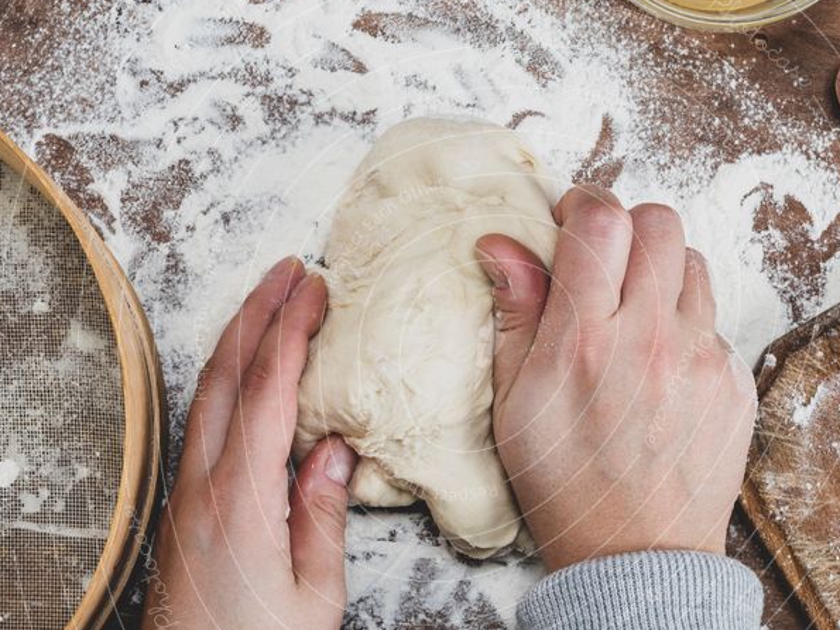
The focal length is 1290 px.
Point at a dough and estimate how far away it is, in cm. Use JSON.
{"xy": [422, 322], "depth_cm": 43.0}
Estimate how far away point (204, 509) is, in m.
0.442
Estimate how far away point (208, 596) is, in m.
0.440
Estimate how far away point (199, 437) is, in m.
0.448
